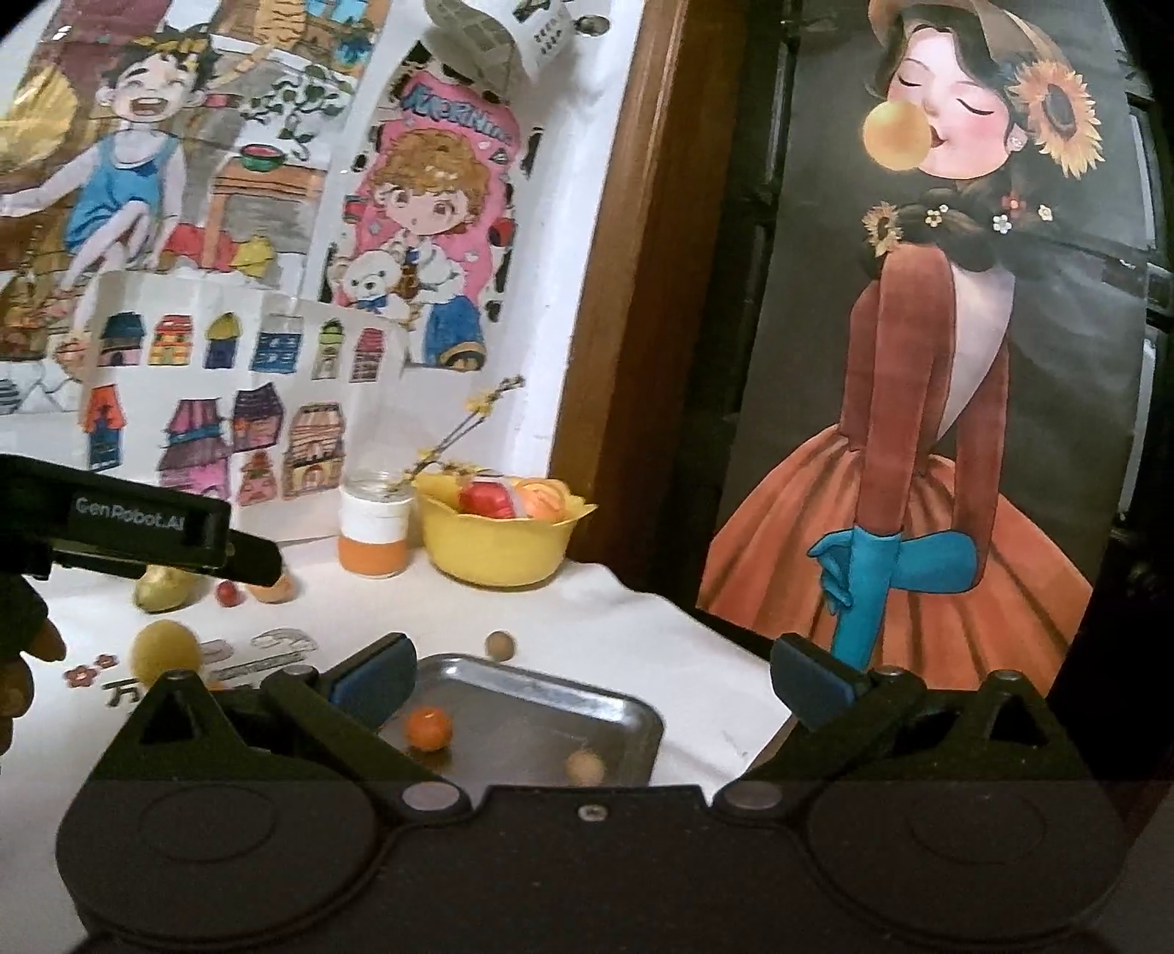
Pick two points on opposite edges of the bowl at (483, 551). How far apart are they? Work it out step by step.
True span ~ 16.9 cm
Edge pixels: (420, 523), (566, 547)
Span in pixels = sqrt((566 - 420)**2 + (547 - 523)**2) = 148 px
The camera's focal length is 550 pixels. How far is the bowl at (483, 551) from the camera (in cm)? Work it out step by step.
Depth = focal length * true span / span in pixels = 550 * 16.9 / 148 = 62.8 cm
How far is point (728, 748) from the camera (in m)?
0.41
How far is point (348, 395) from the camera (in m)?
0.56
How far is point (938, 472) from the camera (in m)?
0.65
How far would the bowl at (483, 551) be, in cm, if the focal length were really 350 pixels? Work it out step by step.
Depth = focal length * true span / span in pixels = 350 * 16.9 / 148 = 40.0 cm
